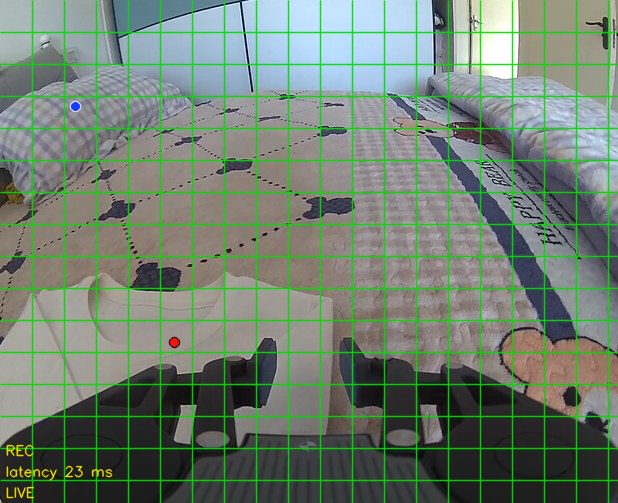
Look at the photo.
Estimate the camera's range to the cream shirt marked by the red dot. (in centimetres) 21.1 centimeters
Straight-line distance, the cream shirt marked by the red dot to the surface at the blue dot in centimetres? 76.8 centimeters
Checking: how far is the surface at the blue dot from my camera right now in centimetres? 60.0 centimeters
